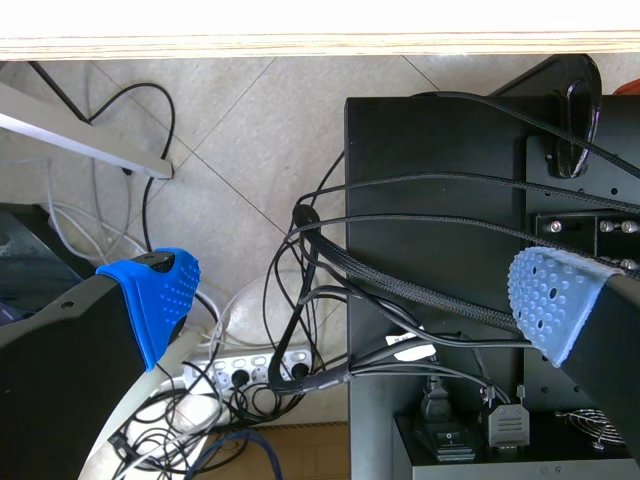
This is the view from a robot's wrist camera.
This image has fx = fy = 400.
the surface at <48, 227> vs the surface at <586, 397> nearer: surface at <586, 397>
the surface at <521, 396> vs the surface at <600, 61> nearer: surface at <521, 396>
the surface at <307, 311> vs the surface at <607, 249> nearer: surface at <607, 249>
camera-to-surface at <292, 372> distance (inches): 33.5
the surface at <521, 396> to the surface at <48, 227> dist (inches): 34.9
